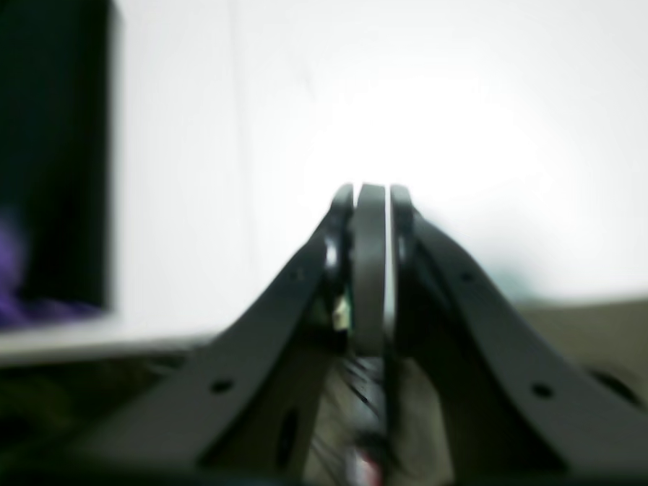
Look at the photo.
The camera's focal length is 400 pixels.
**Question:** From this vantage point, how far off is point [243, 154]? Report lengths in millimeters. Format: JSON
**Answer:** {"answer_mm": 192}

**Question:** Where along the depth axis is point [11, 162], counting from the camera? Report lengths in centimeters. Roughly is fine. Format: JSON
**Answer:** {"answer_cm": 23}

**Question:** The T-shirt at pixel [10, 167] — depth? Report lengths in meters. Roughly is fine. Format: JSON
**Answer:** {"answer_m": 0.23}

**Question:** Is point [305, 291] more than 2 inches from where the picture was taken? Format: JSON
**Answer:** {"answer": true}

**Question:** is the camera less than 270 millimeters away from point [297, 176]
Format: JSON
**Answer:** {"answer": true}

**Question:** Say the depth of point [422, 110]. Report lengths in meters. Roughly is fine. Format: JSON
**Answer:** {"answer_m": 0.16}

